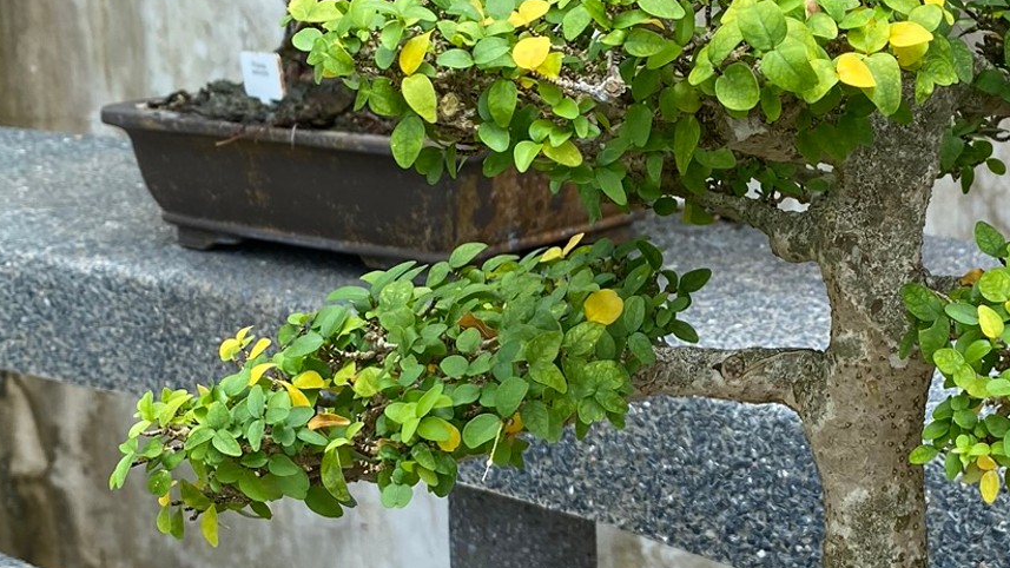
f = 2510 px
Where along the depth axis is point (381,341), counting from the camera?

about 89 cm

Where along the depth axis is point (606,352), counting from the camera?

about 87 cm

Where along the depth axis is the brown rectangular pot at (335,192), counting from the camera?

about 164 cm

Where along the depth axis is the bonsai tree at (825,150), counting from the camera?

about 77 cm

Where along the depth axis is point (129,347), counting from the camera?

about 167 cm

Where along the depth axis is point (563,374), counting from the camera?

about 85 cm

